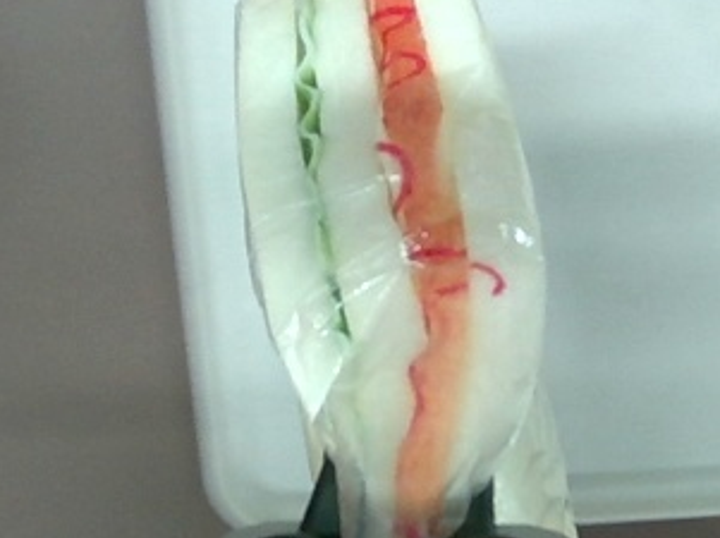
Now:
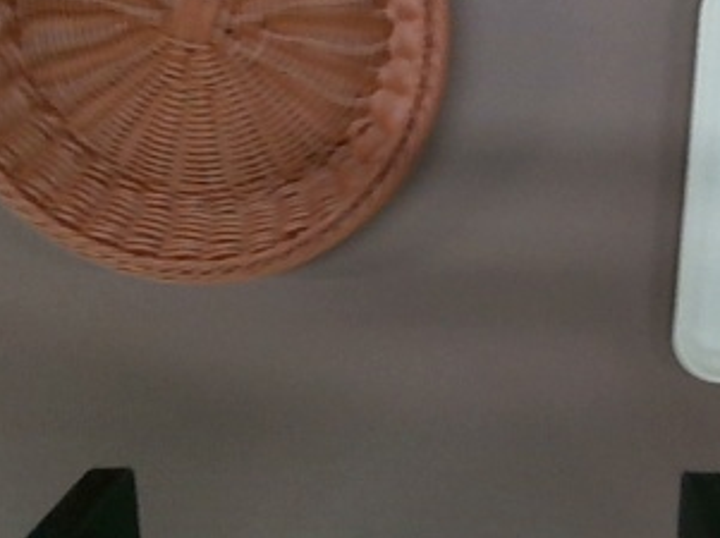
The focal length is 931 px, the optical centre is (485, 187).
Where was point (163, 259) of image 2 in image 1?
out of view
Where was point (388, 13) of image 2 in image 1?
out of view
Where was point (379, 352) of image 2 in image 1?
out of view
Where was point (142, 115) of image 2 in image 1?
out of view
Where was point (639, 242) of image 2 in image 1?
[144, 351]
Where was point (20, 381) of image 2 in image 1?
out of view
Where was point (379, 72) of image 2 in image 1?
out of view
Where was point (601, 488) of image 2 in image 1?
out of view
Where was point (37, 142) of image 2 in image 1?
out of view
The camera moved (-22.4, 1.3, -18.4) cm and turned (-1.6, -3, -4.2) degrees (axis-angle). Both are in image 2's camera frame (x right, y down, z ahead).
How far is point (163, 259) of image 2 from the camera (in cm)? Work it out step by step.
In image 1: out of view, so can't triangulate
Depth ≈ 53.4 cm
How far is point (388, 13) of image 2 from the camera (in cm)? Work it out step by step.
In image 1: out of view, so can't triangulate
Depth ≈ 52.7 cm
